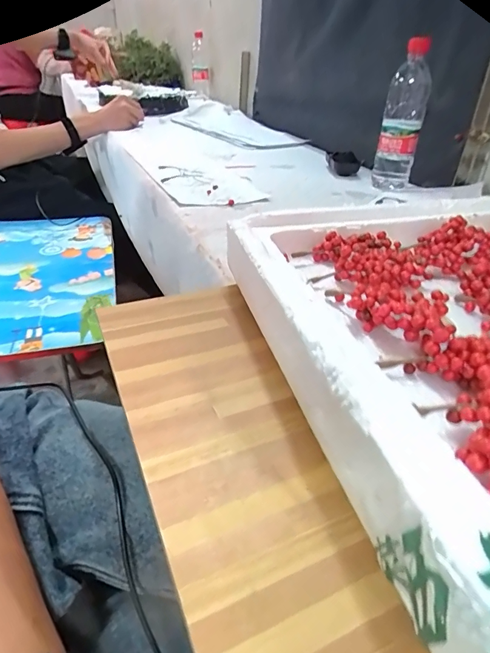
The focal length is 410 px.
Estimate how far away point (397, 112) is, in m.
0.665
